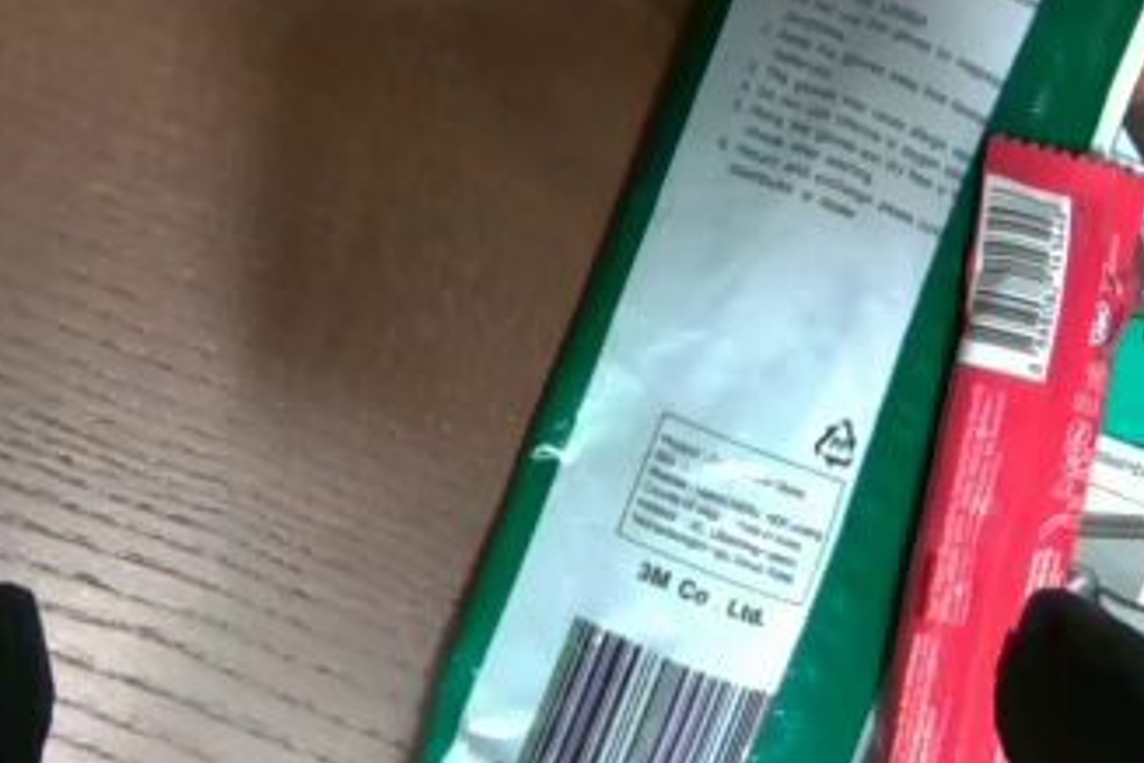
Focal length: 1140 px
How long is the white barcode label at (1023,215) please (centimetres)?
=> 3.1
How wide does the white barcode label at (1023,215) measure (centimetres)?
=> 1.5
Depth estimate for the white barcode label at (1023,215), please. [centimetres]
=> 19.5
How far is the white barcode label at (1023,215) from the black printed barcode at (641,736) (centimetres)?
=> 11.0
Depth estimate for the black printed barcode at (641,736), please. [centimetres]
=> 19.1
